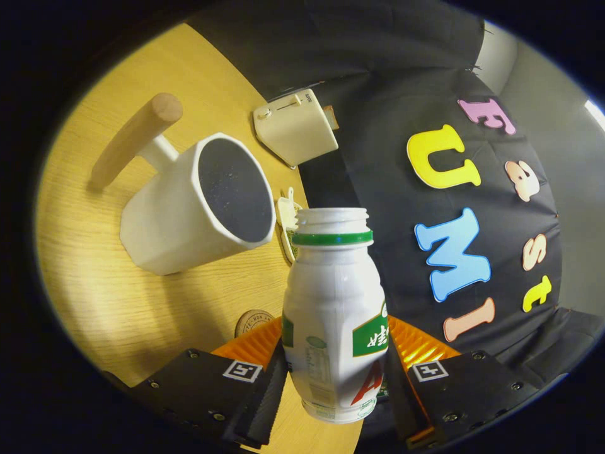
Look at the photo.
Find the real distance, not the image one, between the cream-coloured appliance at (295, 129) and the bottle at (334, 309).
Around 41 centimetres, point to point.
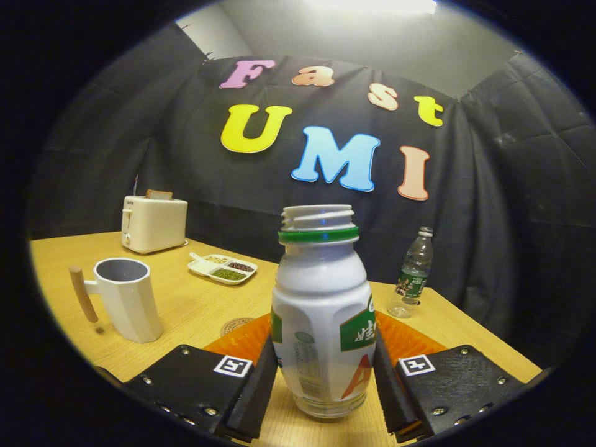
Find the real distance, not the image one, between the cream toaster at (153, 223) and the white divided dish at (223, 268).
Around 25 centimetres, point to point.
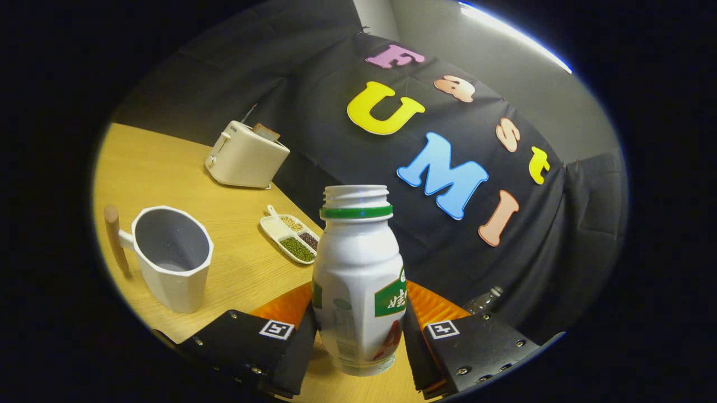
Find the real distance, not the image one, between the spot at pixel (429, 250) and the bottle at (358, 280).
Around 64 centimetres, point to point.
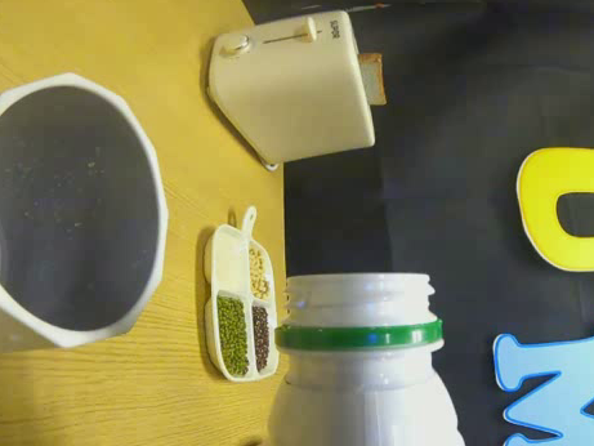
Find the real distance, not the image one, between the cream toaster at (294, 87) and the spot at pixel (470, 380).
Around 55 centimetres, point to point.
